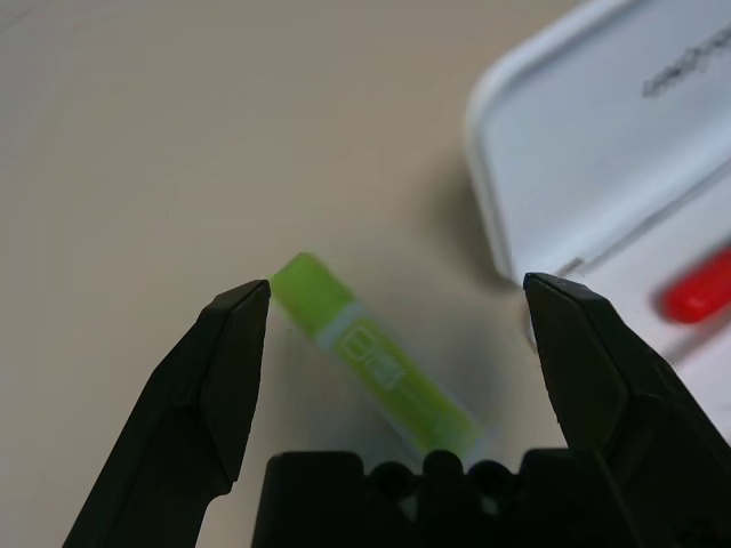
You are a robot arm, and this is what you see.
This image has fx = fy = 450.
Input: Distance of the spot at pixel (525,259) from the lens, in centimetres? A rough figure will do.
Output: I'd say 16 centimetres.
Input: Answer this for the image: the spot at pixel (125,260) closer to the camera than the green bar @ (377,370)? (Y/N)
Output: N.
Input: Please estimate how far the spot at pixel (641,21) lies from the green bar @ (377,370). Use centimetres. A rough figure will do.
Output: Roughly 14 centimetres.
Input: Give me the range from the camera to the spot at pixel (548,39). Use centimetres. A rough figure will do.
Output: It's roughly 12 centimetres from the lens.
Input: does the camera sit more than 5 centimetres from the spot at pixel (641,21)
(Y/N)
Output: Y.
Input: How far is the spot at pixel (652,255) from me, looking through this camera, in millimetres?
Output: 182 millimetres from the camera.
